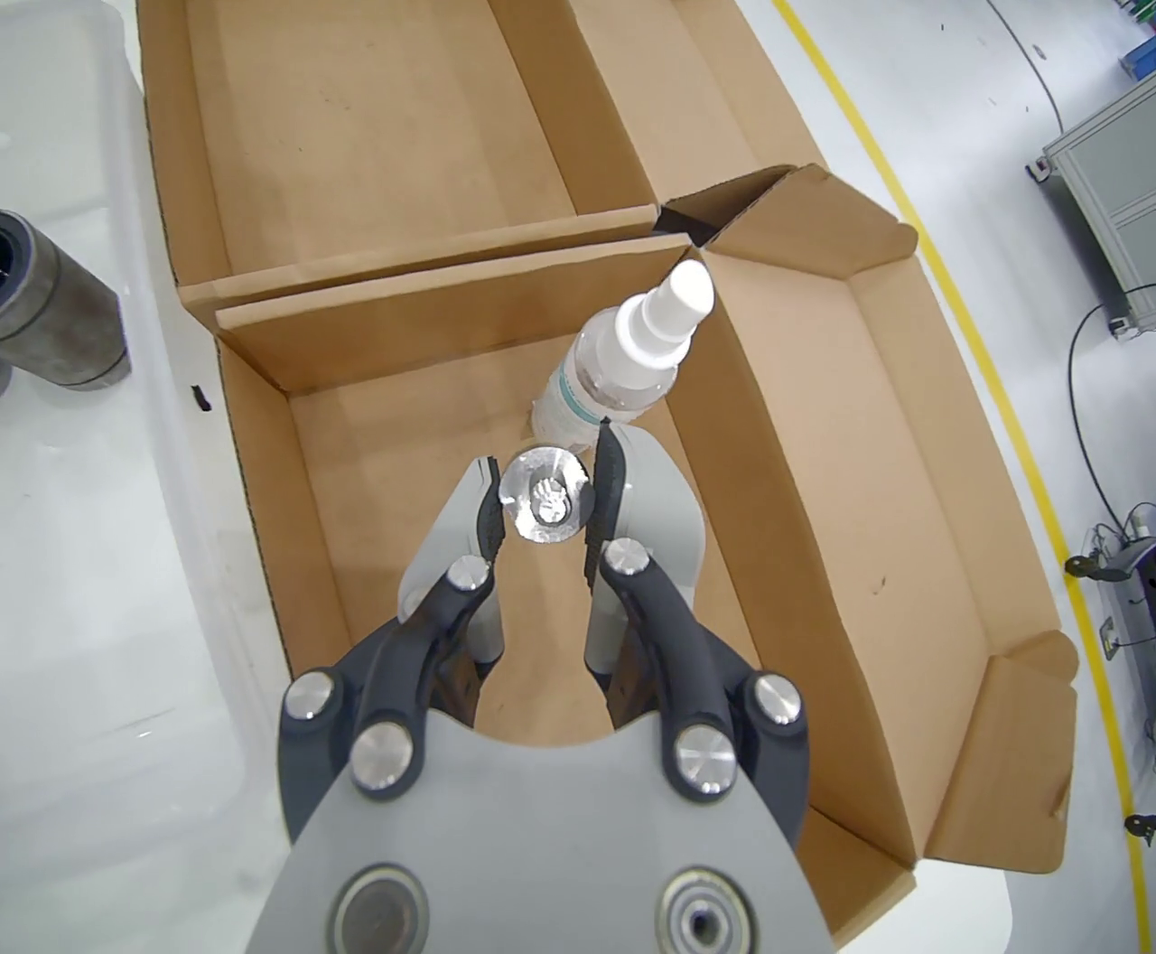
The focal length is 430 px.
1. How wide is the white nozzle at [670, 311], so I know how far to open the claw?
0.7 inches.
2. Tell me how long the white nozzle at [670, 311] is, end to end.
1.3 inches.
